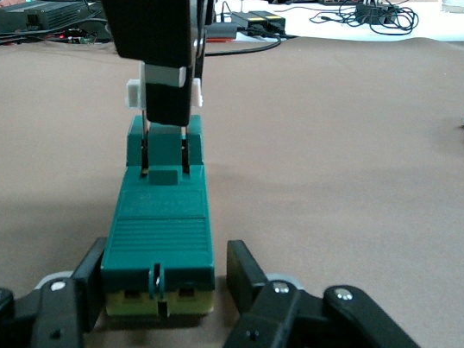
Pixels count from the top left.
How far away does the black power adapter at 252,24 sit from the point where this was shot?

68.4 cm.

